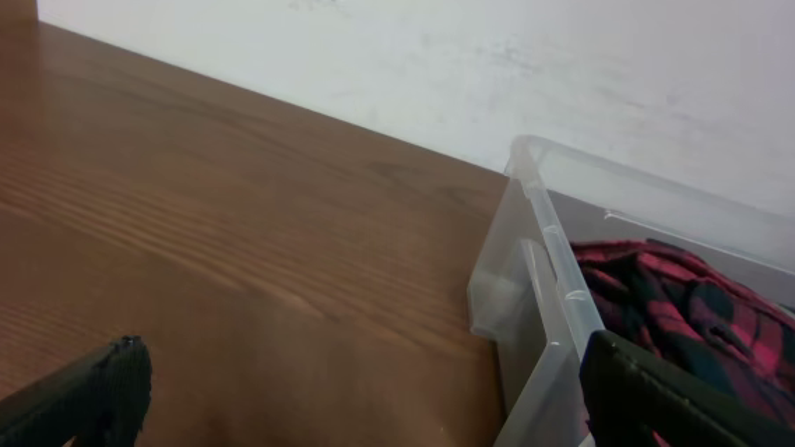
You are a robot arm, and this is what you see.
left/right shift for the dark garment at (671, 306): 186mm right
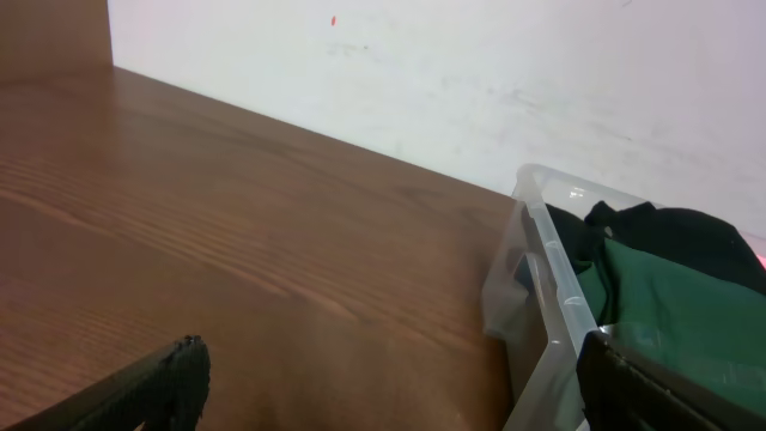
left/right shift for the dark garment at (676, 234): 227mm right
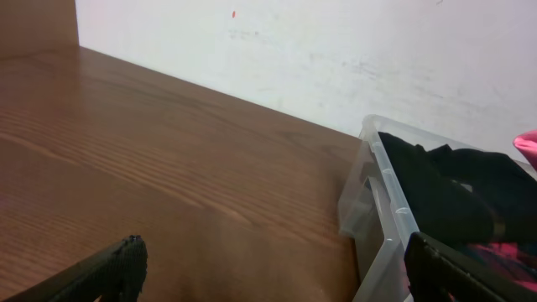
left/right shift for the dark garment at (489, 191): 214mm right
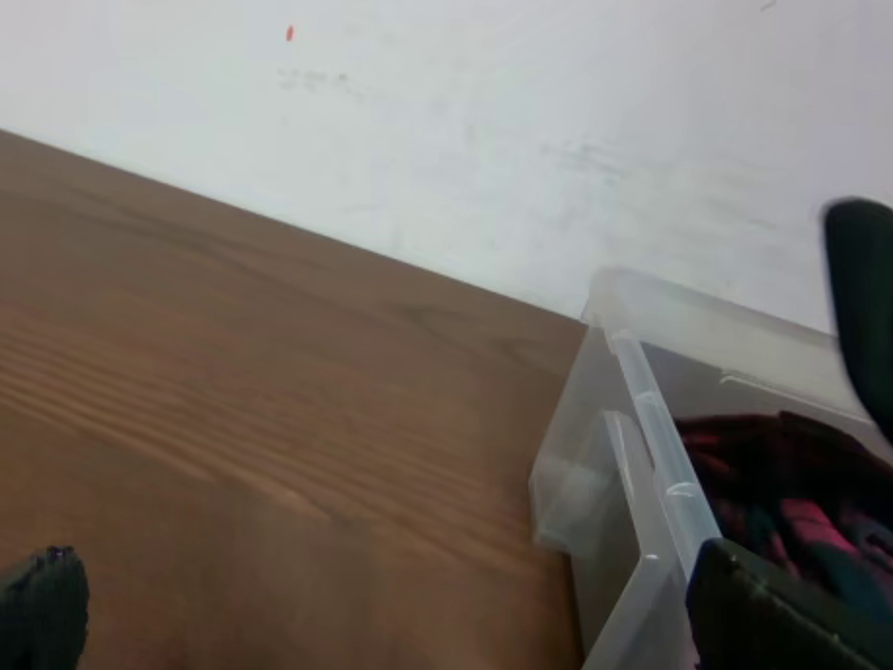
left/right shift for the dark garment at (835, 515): 192mm right
